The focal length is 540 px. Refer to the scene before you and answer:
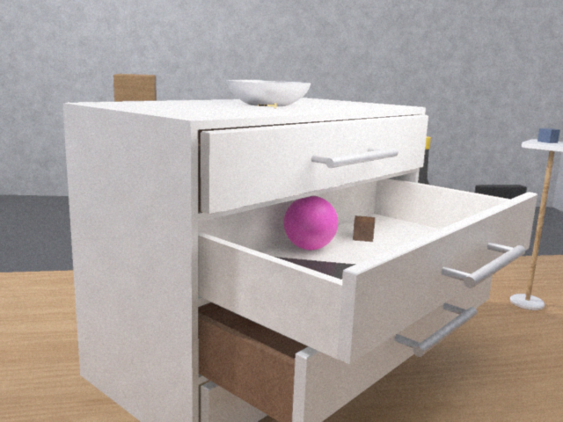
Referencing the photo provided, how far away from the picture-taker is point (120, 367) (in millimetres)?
627

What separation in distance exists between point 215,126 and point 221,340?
0.20m

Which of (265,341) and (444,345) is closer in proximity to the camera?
(265,341)

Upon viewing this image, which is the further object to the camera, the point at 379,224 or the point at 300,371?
the point at 379,224

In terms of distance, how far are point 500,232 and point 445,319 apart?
12.4 cm

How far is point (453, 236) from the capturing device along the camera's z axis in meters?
0.51

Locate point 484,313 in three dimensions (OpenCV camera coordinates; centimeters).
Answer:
(35.0, 17.7, 93.3)

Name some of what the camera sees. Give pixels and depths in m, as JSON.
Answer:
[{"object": "bowl", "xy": [267, 91], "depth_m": 0.657}, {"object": "ball", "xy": [310, 222], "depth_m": 0.627}, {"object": "cube", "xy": [548, 135], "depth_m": 0.902}]

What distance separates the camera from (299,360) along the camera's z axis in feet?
1.46

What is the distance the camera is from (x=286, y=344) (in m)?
0.61

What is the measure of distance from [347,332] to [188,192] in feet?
0.62

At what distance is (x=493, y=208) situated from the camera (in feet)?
1.97

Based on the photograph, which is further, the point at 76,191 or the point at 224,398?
the point at 76,191

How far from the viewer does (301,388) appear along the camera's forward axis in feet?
1.47

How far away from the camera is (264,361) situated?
47.7 cm

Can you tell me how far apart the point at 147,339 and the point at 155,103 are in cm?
28.7

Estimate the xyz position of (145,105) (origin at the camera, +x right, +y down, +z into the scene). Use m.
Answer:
(-0.156, -0.121, 0.621)

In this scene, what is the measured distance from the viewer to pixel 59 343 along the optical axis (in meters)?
0.78
